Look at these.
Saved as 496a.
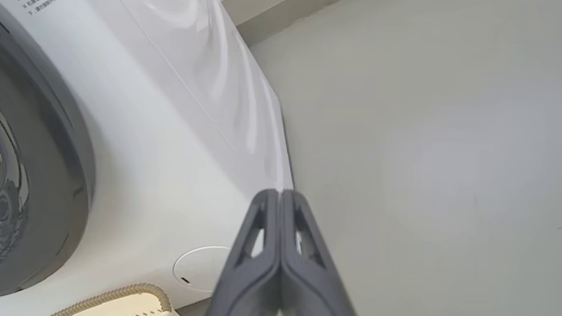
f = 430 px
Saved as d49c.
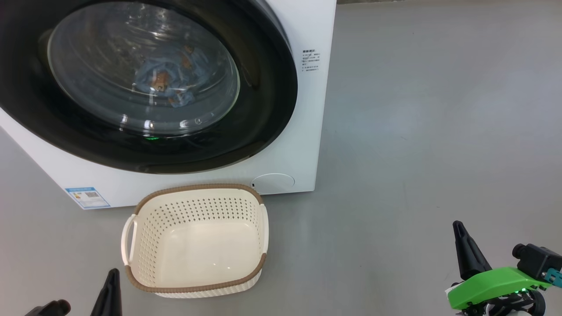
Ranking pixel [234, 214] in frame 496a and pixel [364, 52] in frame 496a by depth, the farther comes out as pixel [364, 52] in frame 496a.
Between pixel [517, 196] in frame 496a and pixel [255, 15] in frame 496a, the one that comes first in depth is pixel [517, 196] in frame 496a.
